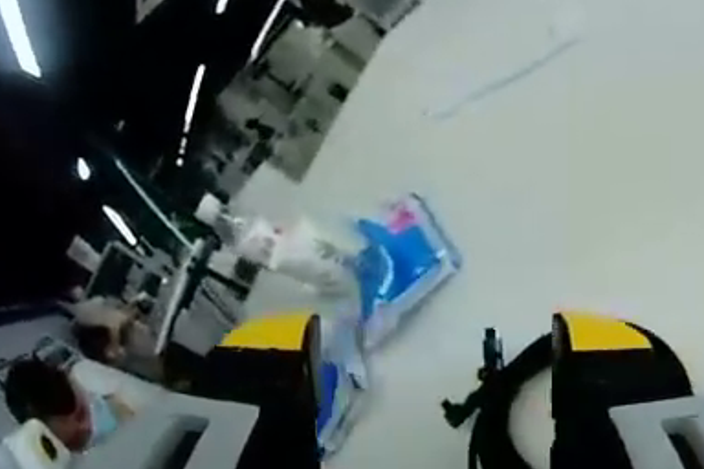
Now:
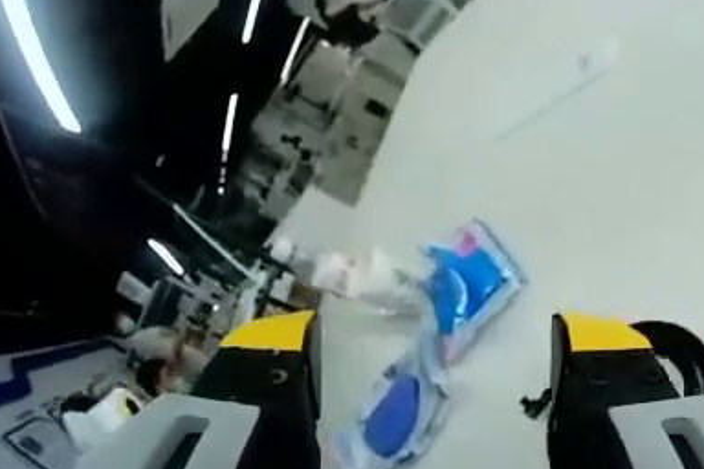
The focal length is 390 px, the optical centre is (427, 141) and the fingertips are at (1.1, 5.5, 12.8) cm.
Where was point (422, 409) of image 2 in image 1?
[337, 401]
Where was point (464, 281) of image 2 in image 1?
[392, 259]
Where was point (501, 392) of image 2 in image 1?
[423, 386]
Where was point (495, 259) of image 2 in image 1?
[429, 237]
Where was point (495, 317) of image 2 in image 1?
[423, 301]
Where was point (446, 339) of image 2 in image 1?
[367, 322]
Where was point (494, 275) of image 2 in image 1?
[425, 255]
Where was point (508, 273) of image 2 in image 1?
[441, 254]
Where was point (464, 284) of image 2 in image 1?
[392, 263]
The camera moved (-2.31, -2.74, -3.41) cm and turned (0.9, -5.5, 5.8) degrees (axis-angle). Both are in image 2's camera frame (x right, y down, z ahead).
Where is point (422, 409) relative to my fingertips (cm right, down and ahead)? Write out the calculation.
Match in image 1: (337, 401)
Lens distortion: too large to triangulate
Depth ~ 30.2 cm
Right of the camera ~ -0.5 cm
Down from the camera ~ 25.2 cm
From the fingertips = (right, down, depth) - fingertips = (-0.5, 25.2, 30.2) - (1.1, 5.5, 12.8) = (-1.6, 19.7, 17.4) cm
Would closing now pinch that exact spot? no
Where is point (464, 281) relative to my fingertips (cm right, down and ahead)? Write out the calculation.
Match in image 1: (392, 259)
Lens distortion: too large to triangulate
Depth ~ 34.6 cm
Right of the camera ~ 3.5 cm
Down from the camera ~ 13.0 cm
From the fingertips = (right, down, depth) - fingertips = (3.5, 13.0, 34.6) - (1.1, 5.5, 12.8) = (2.4, 7.5, 21.8) cm
Would closing now pinch that exact spot? no
